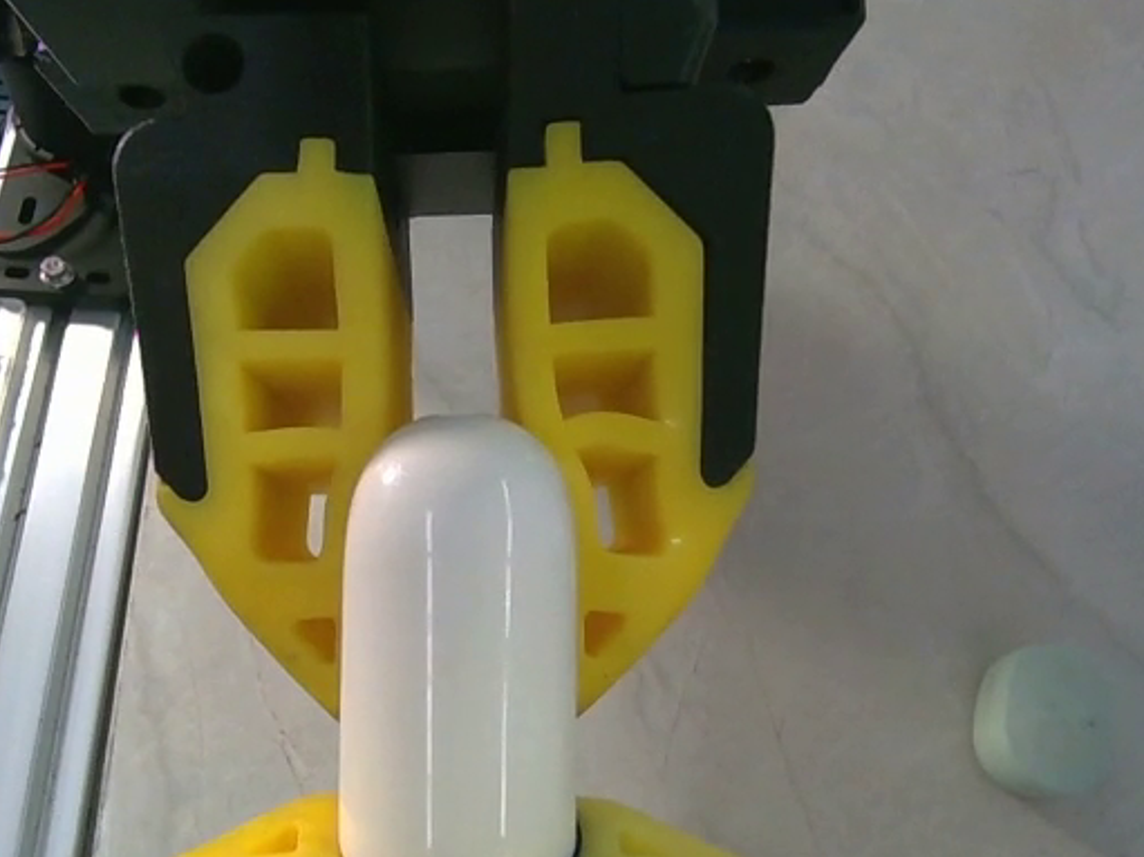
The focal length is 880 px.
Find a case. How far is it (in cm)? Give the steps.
Pixel: (460, 701)
Edge pixels: (341, 734), (574, 737)
Apparent span = sqrt((574 - 341)**2 + (737 - 734)**2) = 233 px
Real span ~ 2.0 cm
Distance = focal length * real span / apparent span = 880 * 2.0 / 233 = 7.6 cm
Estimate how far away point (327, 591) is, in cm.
9.7
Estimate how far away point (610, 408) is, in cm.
10.1
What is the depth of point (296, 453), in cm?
9.3
